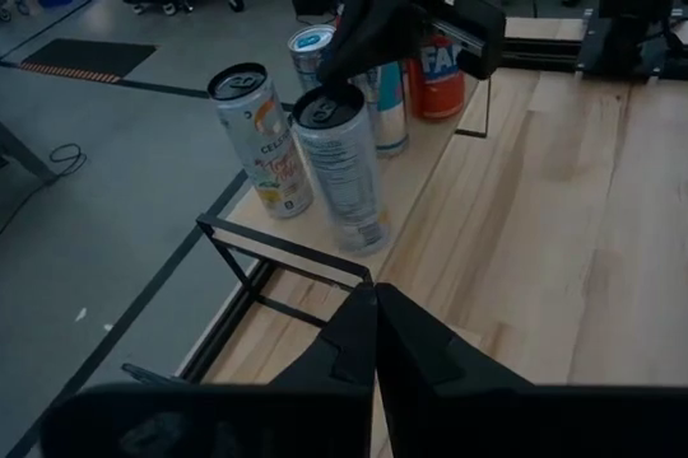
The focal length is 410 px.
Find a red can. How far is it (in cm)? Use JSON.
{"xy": [436, 76], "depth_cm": 45.0}
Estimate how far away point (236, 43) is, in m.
2.952
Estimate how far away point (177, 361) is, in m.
1.475
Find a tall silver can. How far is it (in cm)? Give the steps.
Pixel: (308, 42)
Opposite edges: (299, 80), (314, 26)
Size in pixels = sqrt((314 - 299)^2 + (80 - 26)^2) = 56 px
Physical size: about 5.7 cm
Distance = focal length * physical size / size in pixels = 410 * 5.7 / 56 = 41.7 cm
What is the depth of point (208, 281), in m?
1.668
